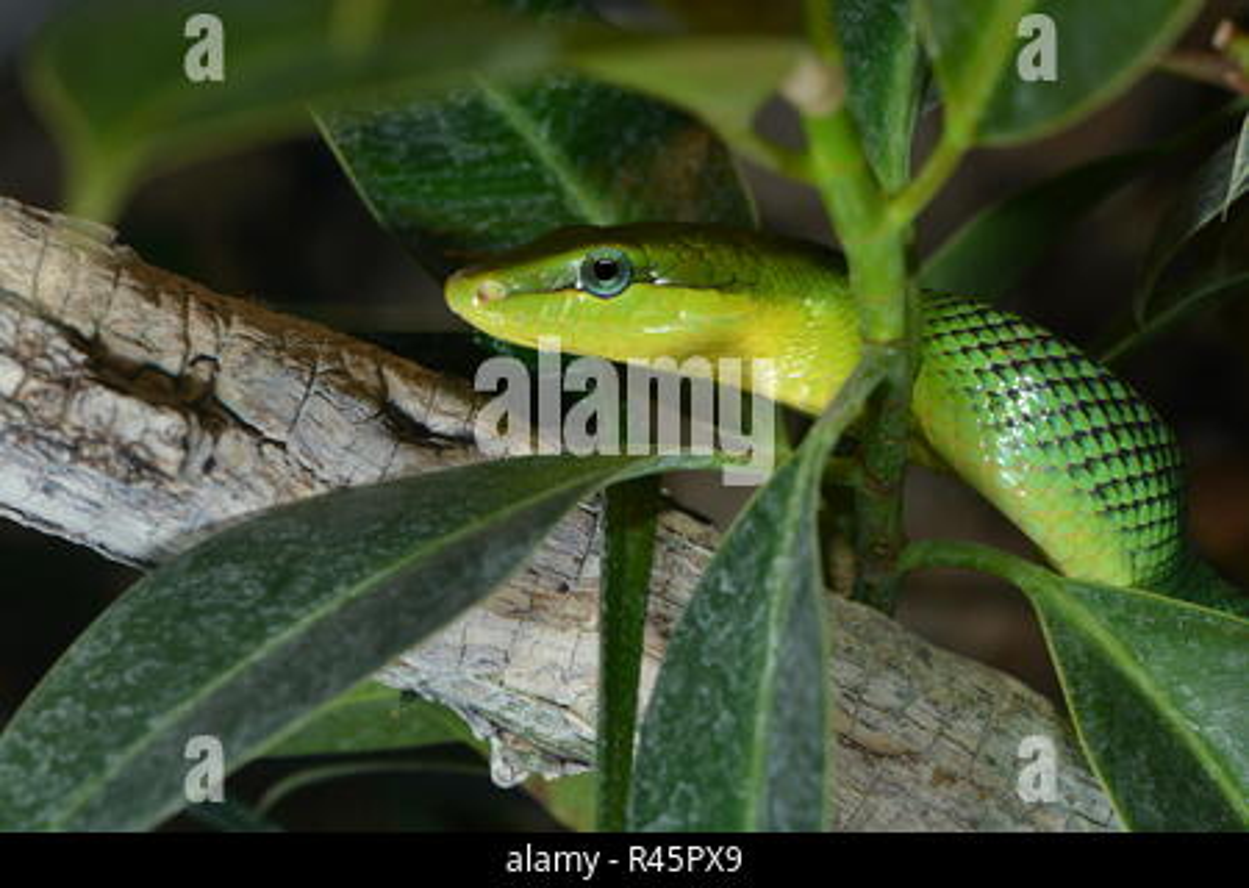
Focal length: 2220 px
How far does the camera sit from the green leaf at pixel [748, 664]? Tell me briefly. Approximately 39.0 cm.
If I drew a straight line from the spot at [470, 542] to the green leaf at pixel [748, 664], how long would it be? Tell me briefly. Just about 5.4 cm.
Which is the more faraway one, the spot at [470, 542] or the spot at [847, 672]? Answer in a sentence. The more distant is the spot at [847, 672].
